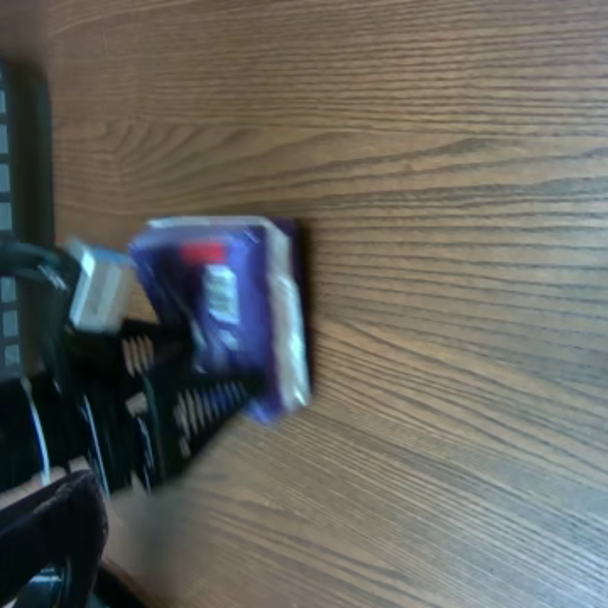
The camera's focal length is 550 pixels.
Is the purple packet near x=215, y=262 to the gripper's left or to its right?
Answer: left
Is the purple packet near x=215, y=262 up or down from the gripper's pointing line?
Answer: down
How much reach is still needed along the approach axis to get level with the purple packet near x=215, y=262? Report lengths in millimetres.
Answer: 257 mm
